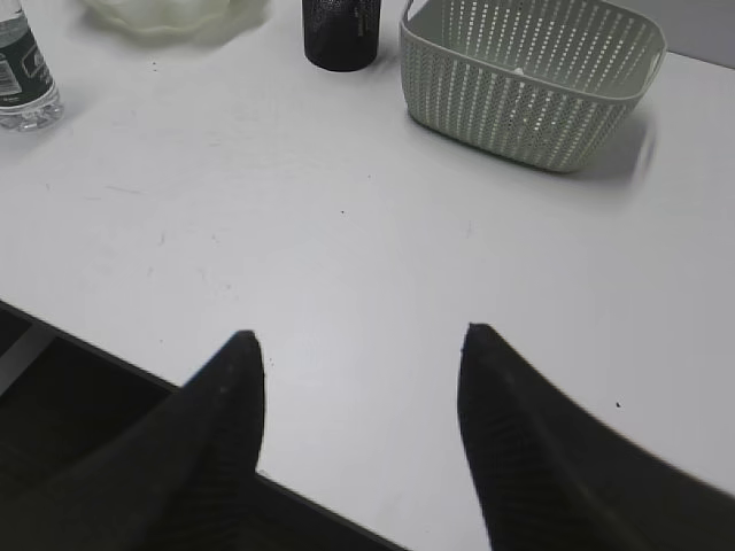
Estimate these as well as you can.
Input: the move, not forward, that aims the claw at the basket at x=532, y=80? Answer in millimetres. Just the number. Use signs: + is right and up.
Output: +128, +18
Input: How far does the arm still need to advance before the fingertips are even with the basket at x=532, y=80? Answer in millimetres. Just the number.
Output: 323
